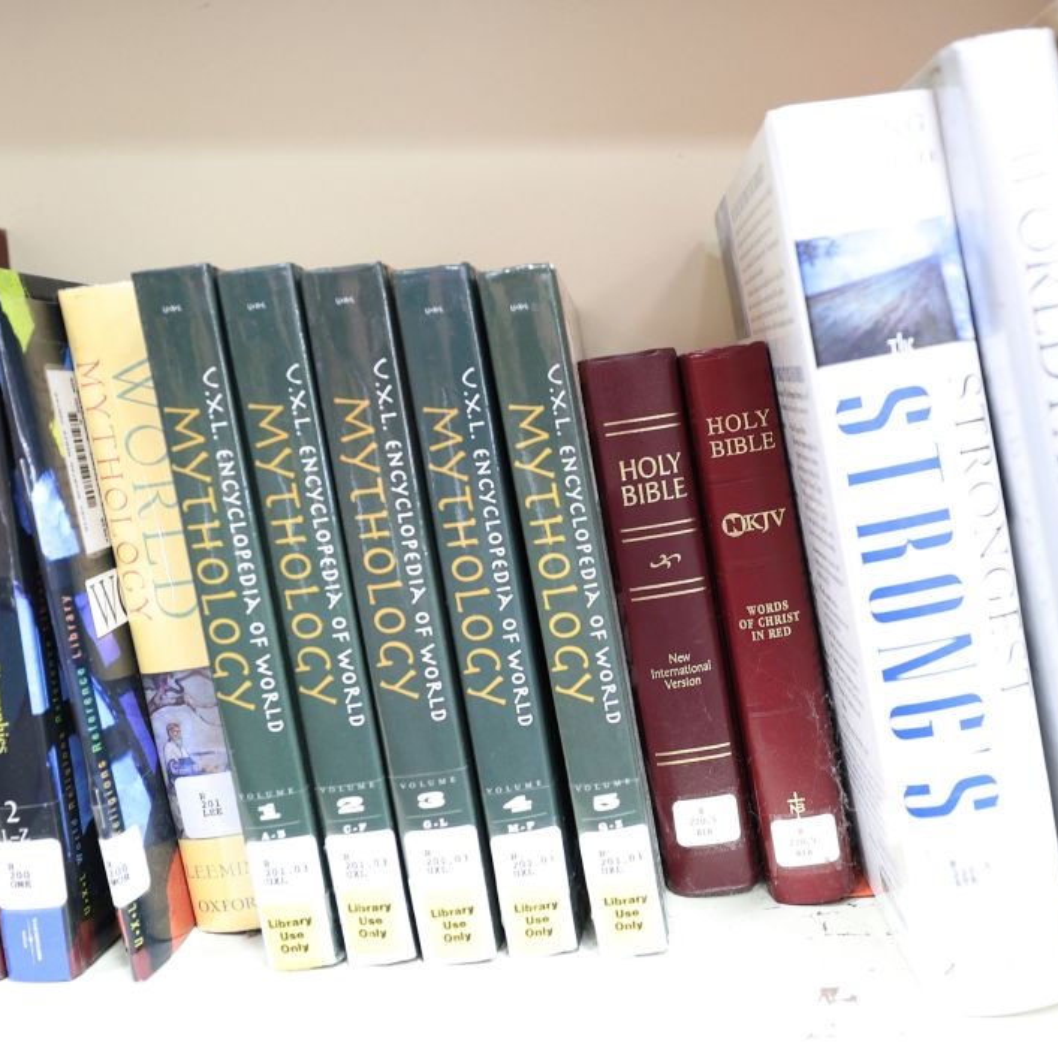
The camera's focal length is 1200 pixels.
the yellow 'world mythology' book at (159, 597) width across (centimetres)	2.4
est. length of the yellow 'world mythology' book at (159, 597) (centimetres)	22.5
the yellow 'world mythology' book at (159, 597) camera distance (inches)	16.1
